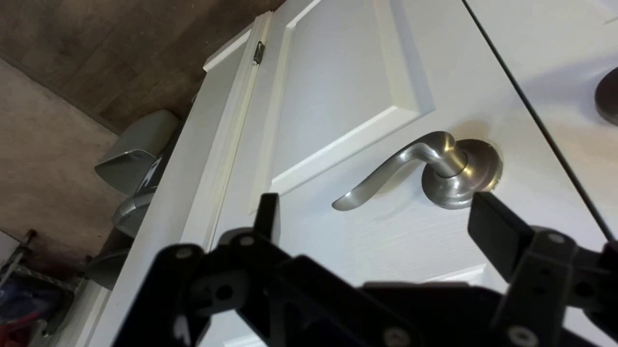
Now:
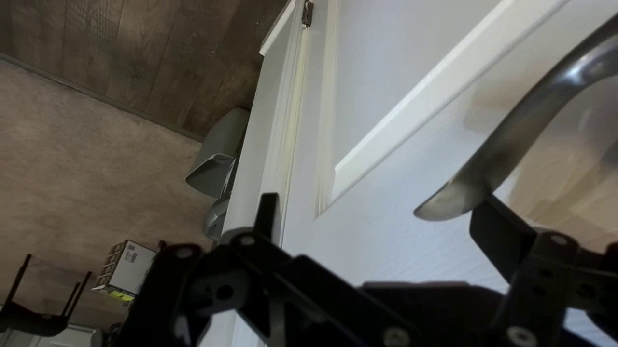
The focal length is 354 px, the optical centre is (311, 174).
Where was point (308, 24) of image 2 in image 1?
[258, 62]
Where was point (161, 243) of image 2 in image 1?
[31, 232]
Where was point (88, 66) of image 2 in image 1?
[10, 28]
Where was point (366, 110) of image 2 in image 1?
[302, 144]
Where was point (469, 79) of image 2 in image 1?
[369, 143]
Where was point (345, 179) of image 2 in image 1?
[280, 189]
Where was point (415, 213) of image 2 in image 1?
[334, 206]
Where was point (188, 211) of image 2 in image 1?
[76, 202]
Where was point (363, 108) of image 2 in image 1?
[300, 143]
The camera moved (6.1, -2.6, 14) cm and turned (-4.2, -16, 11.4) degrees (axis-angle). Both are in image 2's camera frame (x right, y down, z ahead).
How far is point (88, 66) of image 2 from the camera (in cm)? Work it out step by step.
In image 1: (10, 28)
Lens distortion: small
Without the rotation = (10, 28) rotated by (4.2, 16, -11.4) degrees = (125, 70)
Shift in x = 125 - 88 = 37 px
Pixels from centre = 125 - 311 = -186 px
Depth = (focal length × move right - pixels from centre × move ahead) / shift = (354 × 6.1 - (-186) × 14) / 37 = (2159.4 - (-2604)) / 37 = 4763.4 / 37 = 128.7 cm
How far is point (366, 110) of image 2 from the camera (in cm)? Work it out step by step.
In image 1: (302, 144)
Lens distortion: small
Without the rotation = (302, 144) rotated by (4.2, 16, -11.4) degrees = (394, 109)
Shift in x = 394 - 366 = 28 px
Pixels from centre = 394 - 311 = 83 px
Depth = (focal length × move right - pixels from centre × move ahead) / shift = (354 × 6.1 - 83 × 14) / 28 = (2159.4 - 1162) / 28 = 997.4 / 28 = 35.6 cm
